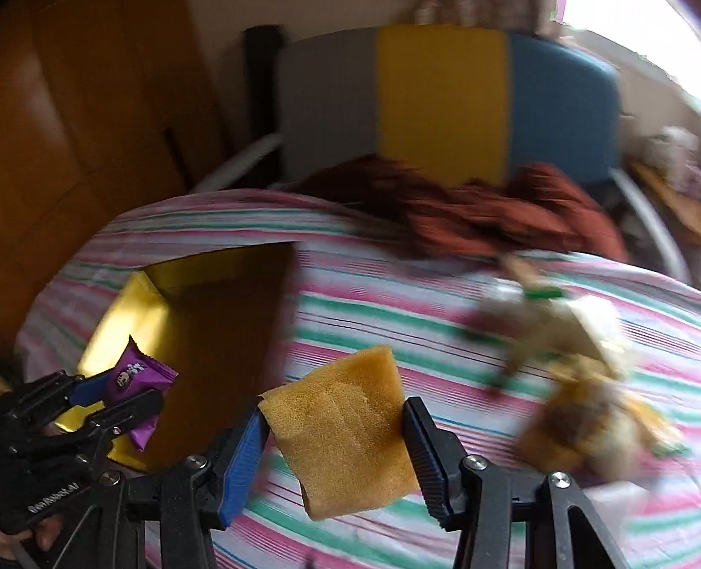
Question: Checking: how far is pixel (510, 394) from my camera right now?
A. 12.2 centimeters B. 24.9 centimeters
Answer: B

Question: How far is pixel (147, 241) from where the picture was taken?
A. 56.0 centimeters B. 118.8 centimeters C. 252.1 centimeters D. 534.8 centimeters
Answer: A

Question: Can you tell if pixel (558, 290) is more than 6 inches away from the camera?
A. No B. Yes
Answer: B

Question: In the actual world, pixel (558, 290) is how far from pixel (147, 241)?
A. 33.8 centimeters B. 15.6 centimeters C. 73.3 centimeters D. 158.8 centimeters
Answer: C

